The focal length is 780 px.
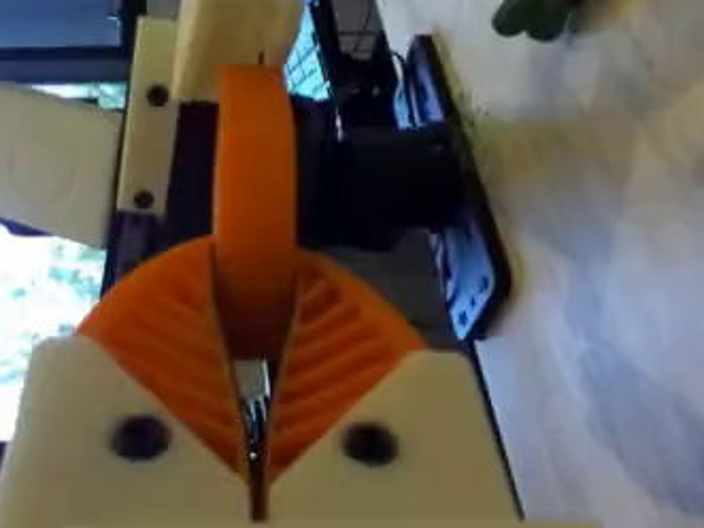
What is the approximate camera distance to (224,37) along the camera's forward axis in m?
0.25

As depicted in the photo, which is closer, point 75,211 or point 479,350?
point 75,211

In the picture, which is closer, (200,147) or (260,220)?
(260,220)

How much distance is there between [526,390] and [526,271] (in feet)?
0.20

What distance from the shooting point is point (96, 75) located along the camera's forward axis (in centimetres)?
302.0

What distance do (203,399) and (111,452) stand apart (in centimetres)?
2.3

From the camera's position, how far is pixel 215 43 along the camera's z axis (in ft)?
0.81

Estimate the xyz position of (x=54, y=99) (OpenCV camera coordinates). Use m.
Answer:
(-0.122, -0.068, 0.303)

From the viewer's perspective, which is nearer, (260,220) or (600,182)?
(260,220)

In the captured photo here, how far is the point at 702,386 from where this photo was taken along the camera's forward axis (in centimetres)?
28.4

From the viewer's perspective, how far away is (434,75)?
1.646 ft

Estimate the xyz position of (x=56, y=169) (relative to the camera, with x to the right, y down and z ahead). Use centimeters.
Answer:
(-12.1, -3.9, 30.5)

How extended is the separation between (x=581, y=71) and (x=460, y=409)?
0.24 meters

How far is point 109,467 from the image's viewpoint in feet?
0.39

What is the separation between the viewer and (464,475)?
13.0 cm

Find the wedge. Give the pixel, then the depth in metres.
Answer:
(254, 199), 0.171 metres

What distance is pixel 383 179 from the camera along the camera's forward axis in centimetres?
46.3

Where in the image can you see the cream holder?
[220,50]
